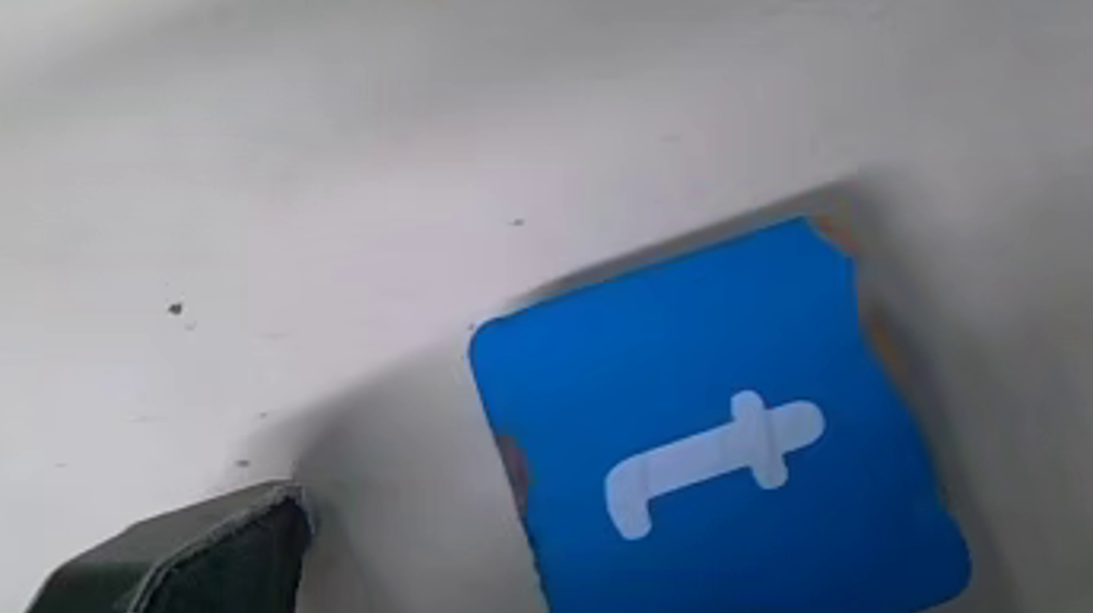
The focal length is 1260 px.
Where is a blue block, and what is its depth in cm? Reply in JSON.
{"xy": [713, 449], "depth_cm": 9.4}
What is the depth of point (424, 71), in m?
0.111
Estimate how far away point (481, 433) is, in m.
0.109
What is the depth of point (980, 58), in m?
0.111
